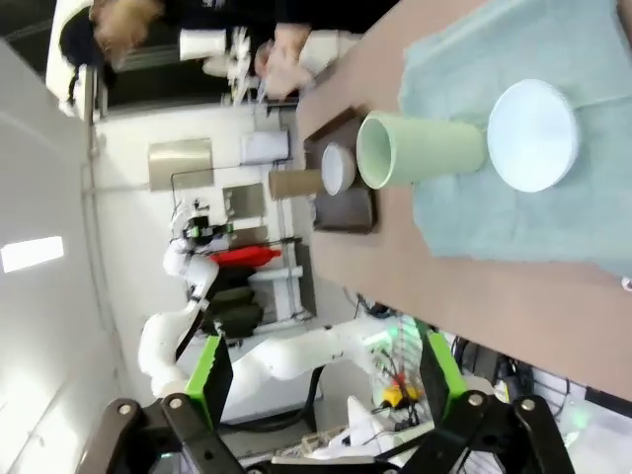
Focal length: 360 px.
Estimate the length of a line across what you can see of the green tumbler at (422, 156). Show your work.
Actual span ≈ 7.4 cm
Edges: (422, 118), (422, 180)
Apparent span = 180 - 118 = 62 px
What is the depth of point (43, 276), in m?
2.696
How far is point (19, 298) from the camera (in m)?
2.238
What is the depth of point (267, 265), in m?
4.996
